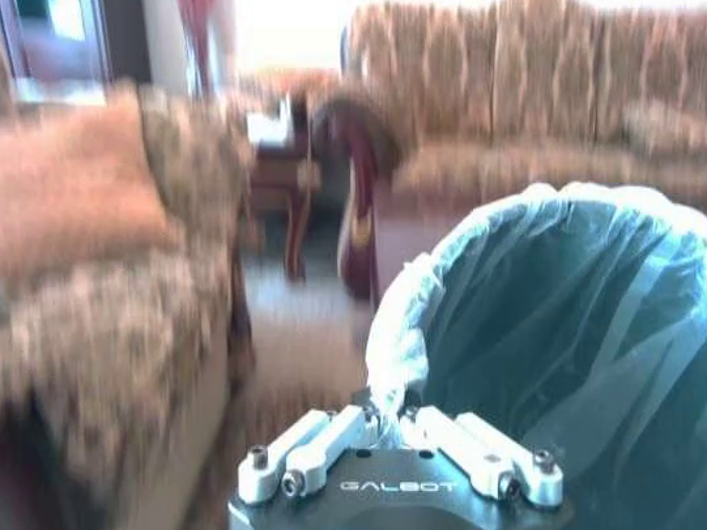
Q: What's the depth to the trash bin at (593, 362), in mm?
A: The trash bin at (593, 362) sits about 240 millimeters away.
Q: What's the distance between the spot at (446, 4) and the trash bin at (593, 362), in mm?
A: About 2433 millimeters, straight-line.
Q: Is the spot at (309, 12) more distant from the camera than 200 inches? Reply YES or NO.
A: NO
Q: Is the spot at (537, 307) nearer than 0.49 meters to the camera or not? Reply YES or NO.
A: YES
